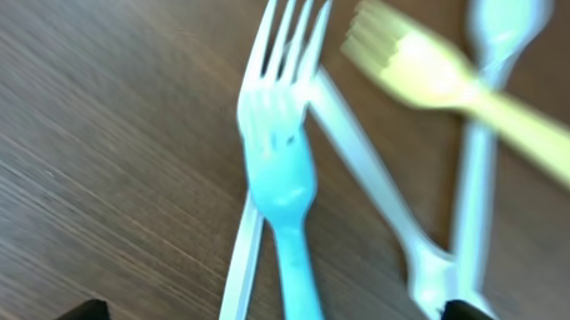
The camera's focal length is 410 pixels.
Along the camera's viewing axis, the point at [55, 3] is 0.15 m out.
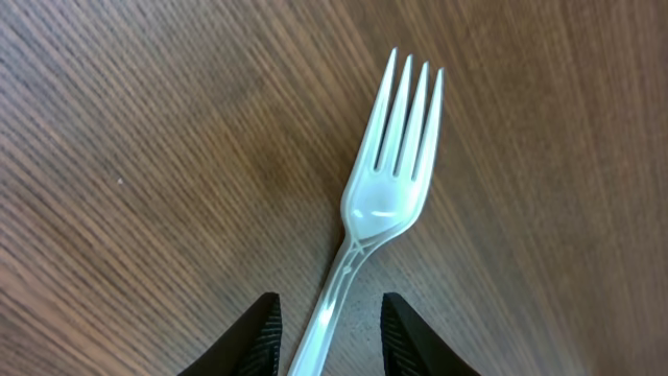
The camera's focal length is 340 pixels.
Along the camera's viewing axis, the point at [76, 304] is 0.10 m out.
